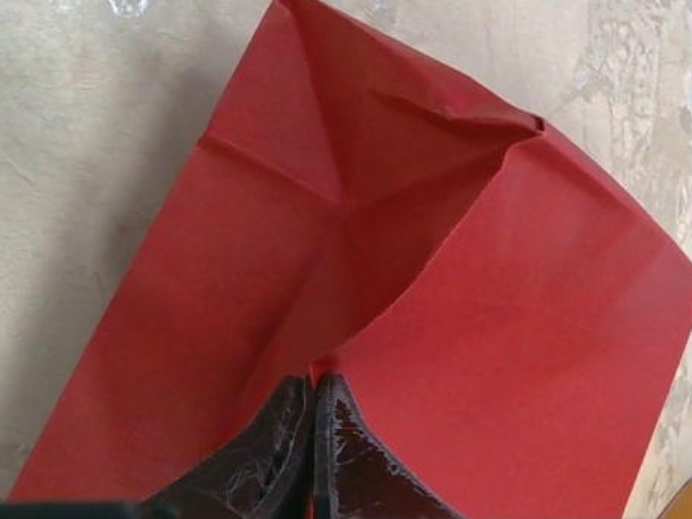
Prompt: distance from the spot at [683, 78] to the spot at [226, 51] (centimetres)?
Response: 30.9 cm

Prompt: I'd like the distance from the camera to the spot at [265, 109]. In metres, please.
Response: 0.213 m

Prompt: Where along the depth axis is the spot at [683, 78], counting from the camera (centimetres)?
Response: 39.6 cm

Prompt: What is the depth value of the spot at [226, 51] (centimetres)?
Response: 21.2 cm

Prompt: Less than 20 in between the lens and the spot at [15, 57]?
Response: yes

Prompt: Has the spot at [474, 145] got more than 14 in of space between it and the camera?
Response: no

